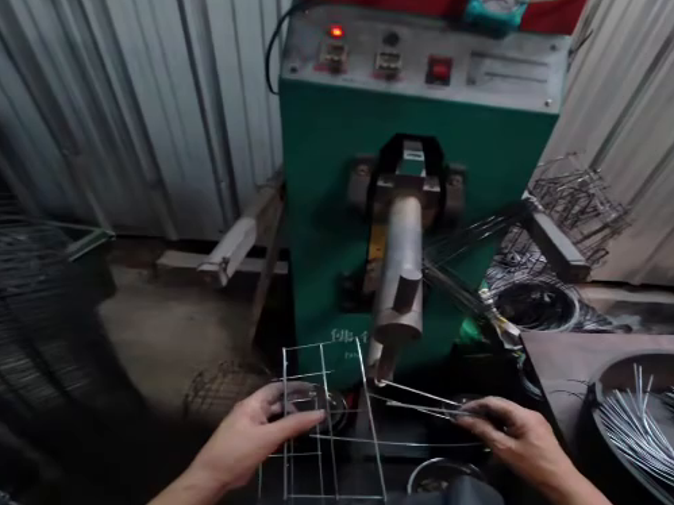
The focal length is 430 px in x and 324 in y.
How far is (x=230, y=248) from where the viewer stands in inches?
20.94

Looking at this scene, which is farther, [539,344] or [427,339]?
[427,339]

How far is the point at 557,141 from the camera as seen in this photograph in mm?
1175

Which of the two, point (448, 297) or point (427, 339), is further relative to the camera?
point (427, 339)

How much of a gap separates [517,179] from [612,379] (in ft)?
1.565

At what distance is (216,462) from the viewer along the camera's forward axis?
0.319 m

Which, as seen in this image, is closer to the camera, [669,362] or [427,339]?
[669,362]

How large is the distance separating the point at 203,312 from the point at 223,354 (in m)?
0.276

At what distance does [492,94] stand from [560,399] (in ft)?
2.011

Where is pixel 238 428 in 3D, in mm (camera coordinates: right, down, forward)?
(-83, 197, 350)

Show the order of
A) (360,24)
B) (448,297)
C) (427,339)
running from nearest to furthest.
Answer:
(360,24), (448,297), (427,339)

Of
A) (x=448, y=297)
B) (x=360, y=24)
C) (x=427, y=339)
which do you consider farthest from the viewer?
(x=427, y=339)

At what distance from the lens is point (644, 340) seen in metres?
0.803

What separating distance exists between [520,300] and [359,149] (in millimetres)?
812

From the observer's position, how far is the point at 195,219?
1521mm

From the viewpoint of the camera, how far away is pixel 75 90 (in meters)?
1.277

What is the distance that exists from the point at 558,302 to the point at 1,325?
1.219m

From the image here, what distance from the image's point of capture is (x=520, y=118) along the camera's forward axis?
0.564m

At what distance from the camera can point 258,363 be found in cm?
125.5

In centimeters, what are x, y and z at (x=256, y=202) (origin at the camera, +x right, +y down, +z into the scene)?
(-10.7, -8.8, 65.0)

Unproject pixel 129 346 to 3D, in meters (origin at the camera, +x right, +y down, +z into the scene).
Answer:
(-0.574, 0.361, 1.260)

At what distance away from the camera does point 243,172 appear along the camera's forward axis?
1.360 meters

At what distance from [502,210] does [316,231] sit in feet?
0.964
